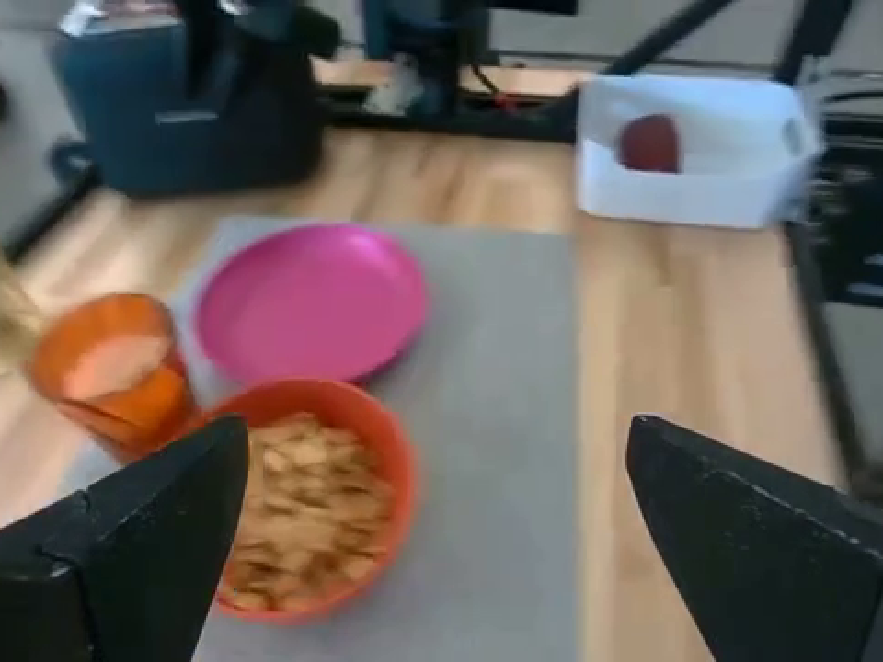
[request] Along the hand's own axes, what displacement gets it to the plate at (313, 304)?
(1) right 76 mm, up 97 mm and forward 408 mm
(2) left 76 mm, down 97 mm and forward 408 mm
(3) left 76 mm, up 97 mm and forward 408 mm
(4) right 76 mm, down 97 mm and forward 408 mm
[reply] 2
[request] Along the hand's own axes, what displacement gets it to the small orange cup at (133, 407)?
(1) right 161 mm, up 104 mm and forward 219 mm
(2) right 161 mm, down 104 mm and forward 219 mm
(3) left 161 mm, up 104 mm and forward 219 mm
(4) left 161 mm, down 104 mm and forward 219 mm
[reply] 4
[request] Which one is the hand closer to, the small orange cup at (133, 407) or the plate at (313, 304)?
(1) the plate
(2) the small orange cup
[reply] 2
